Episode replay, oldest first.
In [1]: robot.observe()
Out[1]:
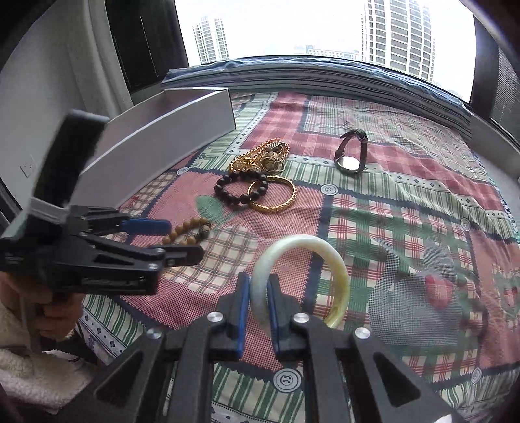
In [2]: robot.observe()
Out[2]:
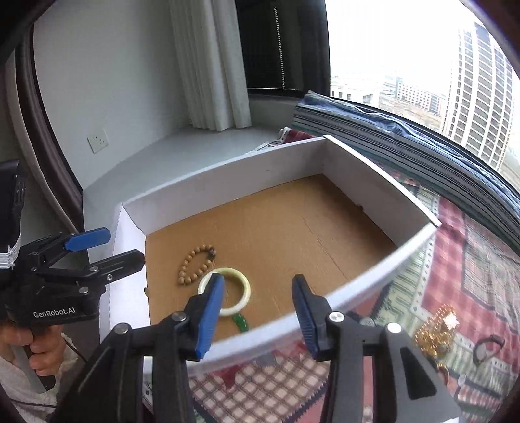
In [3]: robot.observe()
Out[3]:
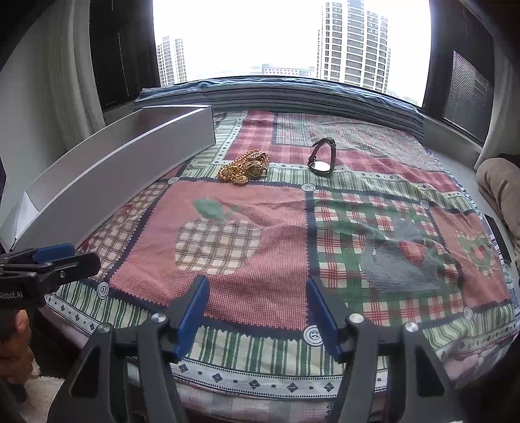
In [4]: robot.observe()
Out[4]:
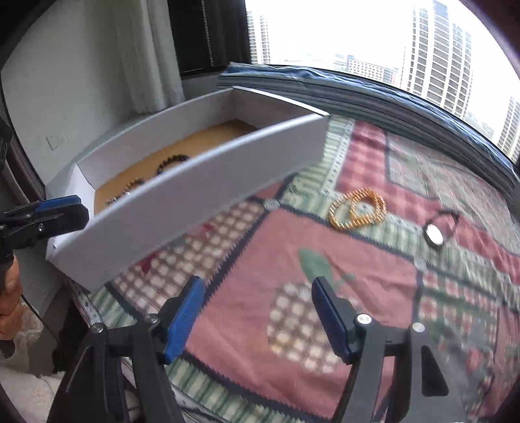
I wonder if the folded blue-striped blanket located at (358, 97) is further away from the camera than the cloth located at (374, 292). Yes.
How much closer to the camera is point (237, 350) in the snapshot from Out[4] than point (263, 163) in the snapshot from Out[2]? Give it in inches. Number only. 8.7
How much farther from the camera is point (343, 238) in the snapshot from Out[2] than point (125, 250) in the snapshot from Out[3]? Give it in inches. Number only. 3.8
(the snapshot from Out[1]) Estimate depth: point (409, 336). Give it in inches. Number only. 5.0
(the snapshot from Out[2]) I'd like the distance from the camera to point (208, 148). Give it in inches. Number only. 26.5
